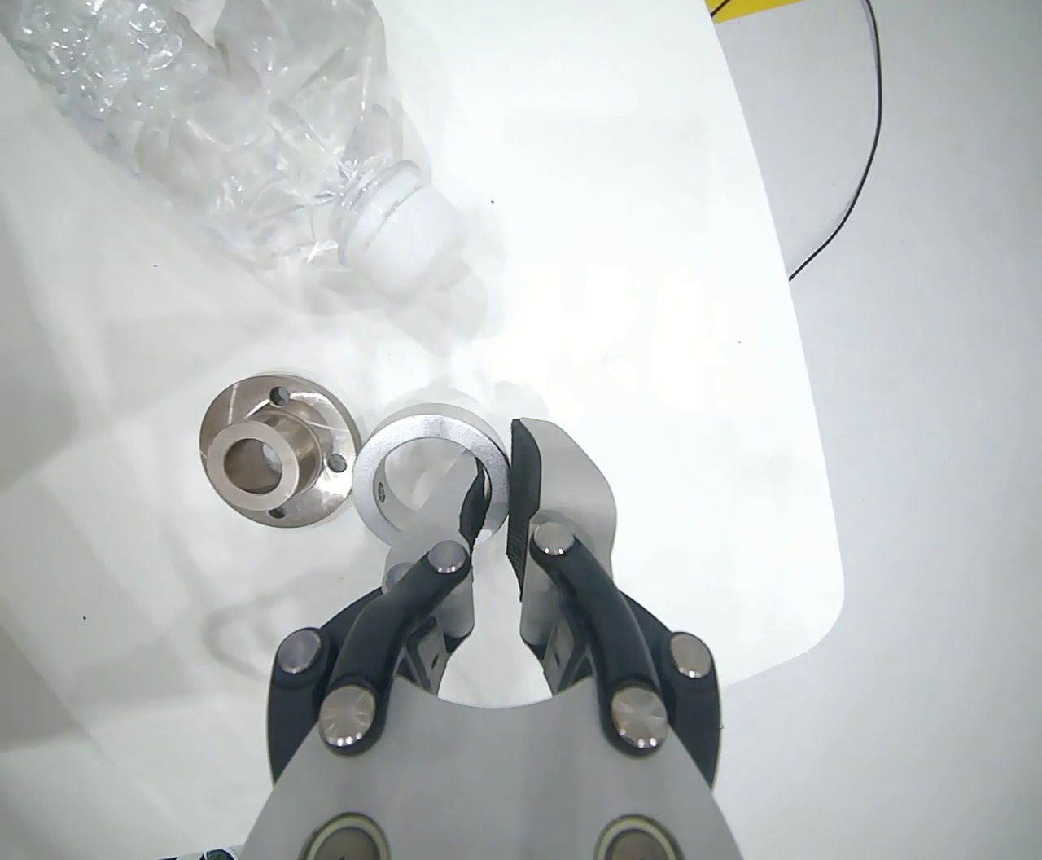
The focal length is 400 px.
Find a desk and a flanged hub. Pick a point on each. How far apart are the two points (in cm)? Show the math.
Desk: pixel (652, 286), depth ≈ 14.6 cm
Flanged hub: pixel (323, 439), depth ≈ 14.6 cm
Offset across the image ≈ 13.4 cm
Depth offset = 14.6 - 14.6 = 0.0 cm
Total distance = sqrt(offset across the image^2 + depth offset^2) = sqrt(13.4^2 + 0.0^2) = 13.4 cm
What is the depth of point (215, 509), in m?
0.156
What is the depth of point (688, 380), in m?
0.156
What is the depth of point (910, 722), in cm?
99.5
